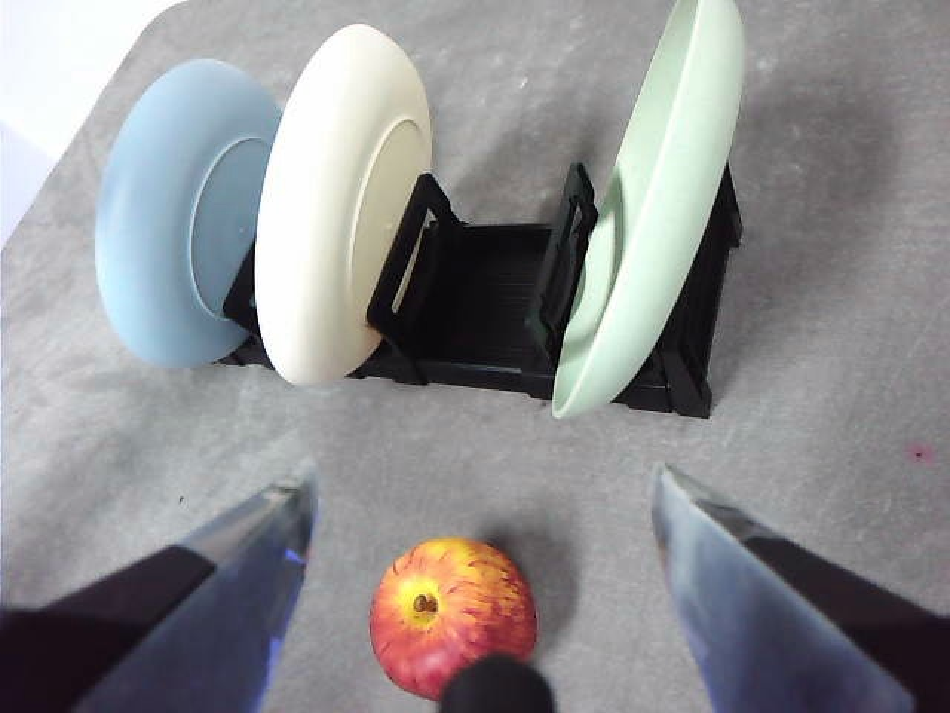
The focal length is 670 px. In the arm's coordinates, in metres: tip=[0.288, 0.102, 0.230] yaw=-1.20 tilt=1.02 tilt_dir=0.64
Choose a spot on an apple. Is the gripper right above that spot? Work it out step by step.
Apple: at (453, 602)
Spot straight below the gripper: (672, 668)
Gap right in the image ≈ -0.078 m
Gap up in the image ≈ 0.020 m
Image right, in the arm's axes = (cos(yaw), sin(yaw)) = (cos(-1.20), sin(-1.20)) = (0.362, -0.932)
Image up, in the arm's axes = (-sin(yaw), cos(yaw)) = (0.932, 0.362)
Move = gap right × image right + gap up × image up = -0.078 × (0.362, -0.932) + 0.020 × (0.932, 0.362) = (-0.010, 0.080) m
New position = tip + move = (0.288, 0.102) + (-0.010, 0.080) = (0.278, 0.182) m
Length of the move = √((-0.010)² + 0.080²) = 0.081 m
Lined up (within 0.02 m)? 0.081 ≥ 0.02, so no
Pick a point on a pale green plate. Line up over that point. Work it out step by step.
Pale green plate: at (674, 149)
Spot straight below the gripper: (672, 668)
Gap right in the image ≈ 0.049 m
Gap up in the image ≈ 0.121 m
Image right, in the arm's axes = (cos(yaw), sin(yaw)) = (cos(-1.20), sin(-1.20)) = (0.362, -0.932)
Image up, in the arm's axes = (-sin(yaw), cos(yaw)) = (0.932, 0.362)
Move = gap right × image right + gap up × image up = 0.049 × (0.362, -0.932) + 0.121 × (0.932, 0.362) = (0.131, -0.002) m
New position = tip + move = (0.288, 0.102) + (0.131, -0.002) = (0.419, 0.100) m
Length of the move = √(0.131² + (-0.002)²) = 0.131 m
Lined up before moving (within 0.02 m)? 0.131 ≥ 0.02, so no
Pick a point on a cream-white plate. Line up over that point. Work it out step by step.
Cream-white plate: at (351, 152)
Spot straight below the gripper: (672, 668)
Gap right in the image ≈ -0.086 m
Gap up in the image ≈ 0.192 m
Image right, in the arm's axes = (cos(yaw), sin(yaw)) = (cos(-1.20), sin(-1.20)) = (0.362, -0.932)
Image up, in the arm's axes = (-sin(yaw), cos(yaw)) = (0.932, 0.362)
Move = gap right × image right + gap up × image up = -0.086 × (0.362, -0.932) + 0.192 × (0.932, 0.362) = (0.148, 0.150) m
New position = tip + move = (0.288, 0.102) + (0.148, 0.150) = (0.436, 0.252) m
Length of the move = √(0.148² + 0.150²) = 0.211 m
Lined up before moving (within 0.02 m)? 0.211 ≥ 0.02, so no
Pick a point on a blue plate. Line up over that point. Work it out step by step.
Blue plate: at (180, 196)
Spot straight below the gripper: (672, 668)
Gap right in the image ≈ -0.217 m
Gap up in the image ≈ 0.234 m
Image right, in the arm's axes = (cos(yaw), sin(yaw)) = (cos(-1.20), sin(-1.20)) = (0.362, -0.932)
Image up, in the arm's axes = (-sin(yaw), cos(yaw)) = (0.932, 0.362)
Move = gap right × image right + gap up × image up = -0.217 × (0.362, -0.932) + 0.234 × (0.932, 0.362) = (0.140, 0.287) m
New position = tip + move = (0.288, 0.102) + (0.140, 0.287) = (0.428, 0.389) m
Length of the move = √(0.140² + 0.287²) = 0.319 m
Lined up before moving (within 0.02 m)? 0.319 ≥ 0.02, so no
